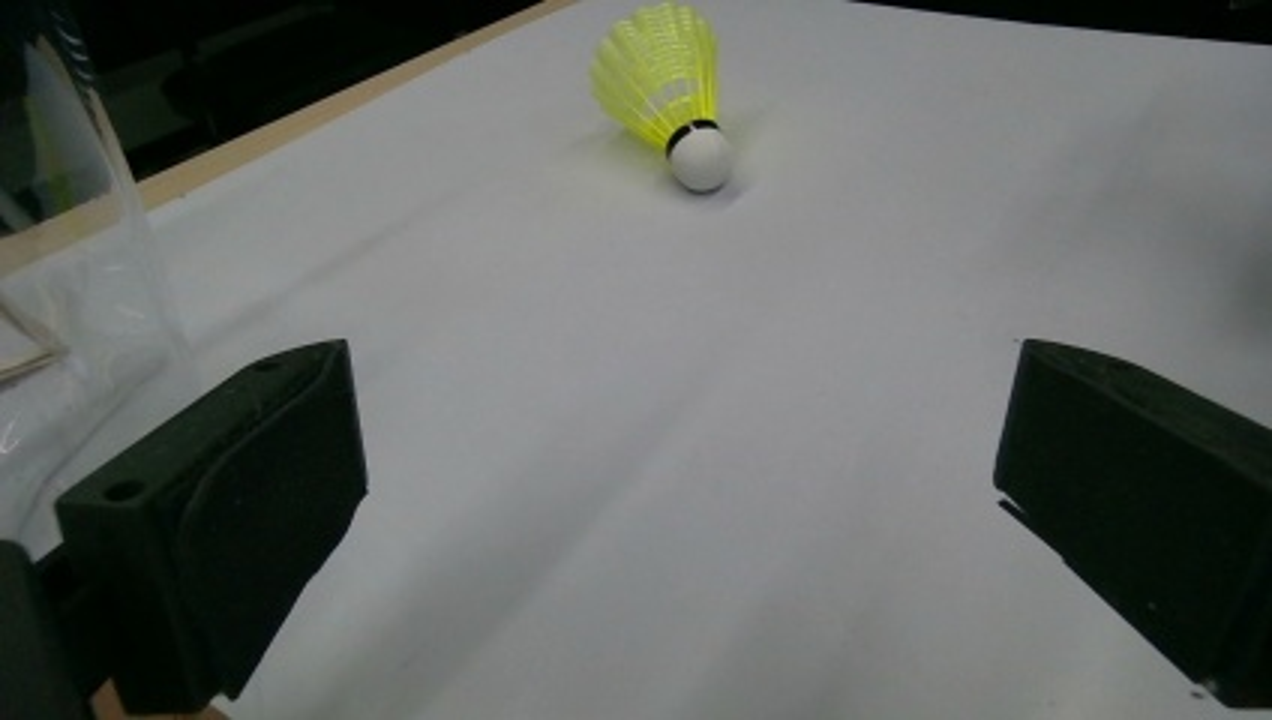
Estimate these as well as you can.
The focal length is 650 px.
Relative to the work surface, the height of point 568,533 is 0 cm.
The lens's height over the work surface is 16 cm.
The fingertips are 7 cm off the work surface.
